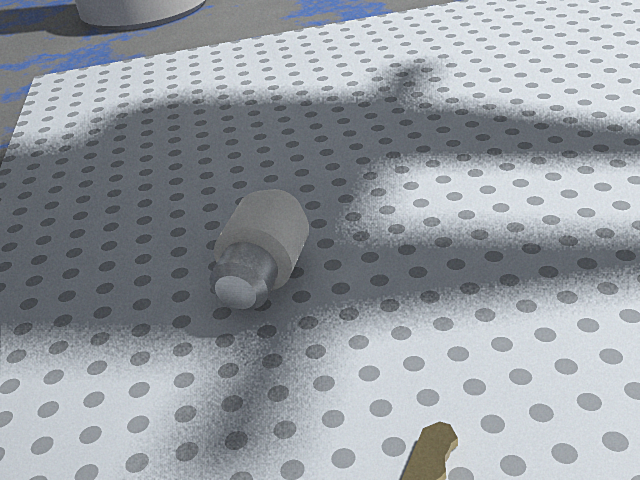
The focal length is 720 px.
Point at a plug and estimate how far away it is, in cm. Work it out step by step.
Position in the image: (258, 248)
Edges: (224, 228), (292, 269)
Size in the image = √((292 − 224)² + (269 − 228)²) = 79 px
Real size ≈ 2.2 cm
Depth = focal length × real size ÷ size in the image = 720 × 2.2 ÷ 79 = 20.1 cm
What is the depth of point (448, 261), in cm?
20.8
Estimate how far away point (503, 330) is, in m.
0.182
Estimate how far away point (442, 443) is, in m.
0.153
